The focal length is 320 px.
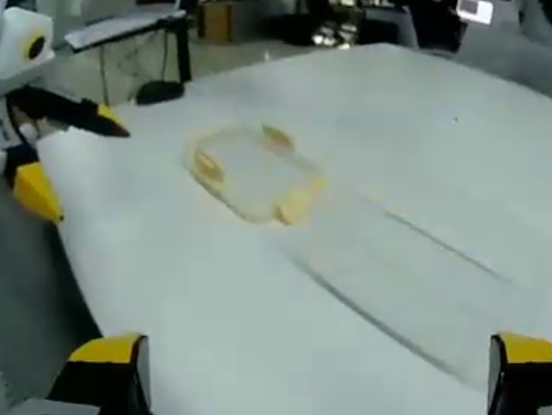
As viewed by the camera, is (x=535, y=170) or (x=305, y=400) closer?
(x=305, y=400)

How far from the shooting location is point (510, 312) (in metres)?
0.203

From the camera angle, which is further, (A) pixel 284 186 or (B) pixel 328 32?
(B) pixel 328 32

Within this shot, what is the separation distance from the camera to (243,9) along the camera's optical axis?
159.06 inches

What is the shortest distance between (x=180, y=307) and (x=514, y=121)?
0.684m

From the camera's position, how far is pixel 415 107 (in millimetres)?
541

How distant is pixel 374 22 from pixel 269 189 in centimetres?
387.9

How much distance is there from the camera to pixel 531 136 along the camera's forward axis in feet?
1.528

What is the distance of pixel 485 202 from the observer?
12.46 inches

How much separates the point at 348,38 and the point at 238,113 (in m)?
4.252

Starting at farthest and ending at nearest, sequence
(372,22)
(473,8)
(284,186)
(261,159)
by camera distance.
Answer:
(372,22)
(473,8)
(261,159)
(284,186)

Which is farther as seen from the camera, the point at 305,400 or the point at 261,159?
the point at 261,159

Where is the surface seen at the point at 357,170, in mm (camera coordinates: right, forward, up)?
(96, 370, 44)

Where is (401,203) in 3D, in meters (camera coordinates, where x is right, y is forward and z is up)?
(0.131, 0.320, 0.003)

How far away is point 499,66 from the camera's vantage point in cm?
120.1

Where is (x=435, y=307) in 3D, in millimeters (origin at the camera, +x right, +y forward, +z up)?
(120, 219, -80)

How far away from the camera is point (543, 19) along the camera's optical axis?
1.470 meters

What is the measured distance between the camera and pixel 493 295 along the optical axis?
0.718 feet

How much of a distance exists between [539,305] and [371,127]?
1.140 feet

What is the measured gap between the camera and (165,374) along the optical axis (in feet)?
0.611

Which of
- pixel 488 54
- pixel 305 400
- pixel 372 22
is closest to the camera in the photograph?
pixel 305 400

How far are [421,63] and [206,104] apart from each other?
0.701 metres

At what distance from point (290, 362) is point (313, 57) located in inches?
33.14
